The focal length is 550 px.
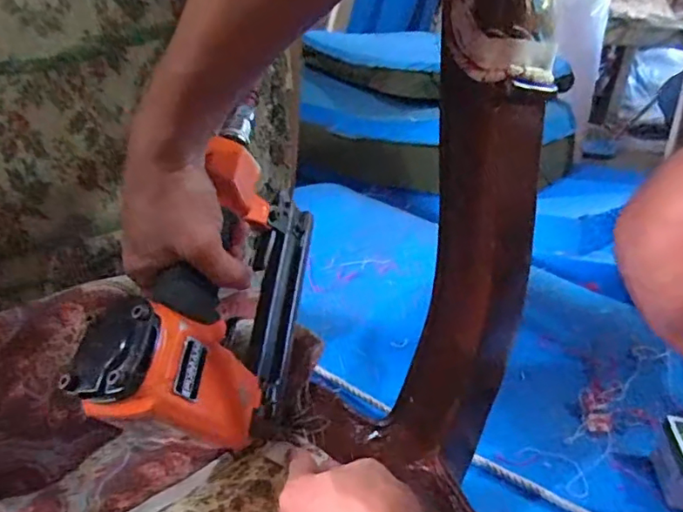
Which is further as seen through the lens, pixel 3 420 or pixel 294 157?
pixel 294 157

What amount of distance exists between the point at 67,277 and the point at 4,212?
64 millimetres

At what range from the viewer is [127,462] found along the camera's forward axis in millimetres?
397

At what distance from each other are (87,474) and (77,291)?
13.7 centimetres

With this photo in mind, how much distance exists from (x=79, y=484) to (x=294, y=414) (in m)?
0.165

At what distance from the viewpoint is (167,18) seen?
41.7 cm

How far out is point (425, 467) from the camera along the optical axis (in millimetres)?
361

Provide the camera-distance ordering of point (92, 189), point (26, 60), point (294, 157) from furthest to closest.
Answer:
point (294, 157) > point (92, 189) > point (26, 60)

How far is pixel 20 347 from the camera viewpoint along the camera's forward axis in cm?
36.8

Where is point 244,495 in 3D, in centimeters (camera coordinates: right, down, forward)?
(-6.8, 16.7, 38.1)

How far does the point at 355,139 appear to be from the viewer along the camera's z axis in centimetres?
89.3

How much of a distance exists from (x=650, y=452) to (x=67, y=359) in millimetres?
544

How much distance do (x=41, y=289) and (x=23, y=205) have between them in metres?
0.064

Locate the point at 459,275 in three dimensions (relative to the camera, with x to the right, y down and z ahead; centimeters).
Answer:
(7.9, 1.3, 37.1)

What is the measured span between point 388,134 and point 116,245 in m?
0.535

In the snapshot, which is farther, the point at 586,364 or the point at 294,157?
the point at 586,364

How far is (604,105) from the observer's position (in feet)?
6.820

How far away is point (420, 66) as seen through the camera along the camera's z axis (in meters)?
0.845

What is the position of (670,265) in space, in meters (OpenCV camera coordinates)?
(0.185, 0.005, 0.313)

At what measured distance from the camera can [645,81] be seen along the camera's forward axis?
6.730ft

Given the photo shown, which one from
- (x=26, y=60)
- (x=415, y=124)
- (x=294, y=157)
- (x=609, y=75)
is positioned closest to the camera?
(x=26, y=60)

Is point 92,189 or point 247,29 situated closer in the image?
point 247,29

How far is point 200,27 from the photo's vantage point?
0.928ft
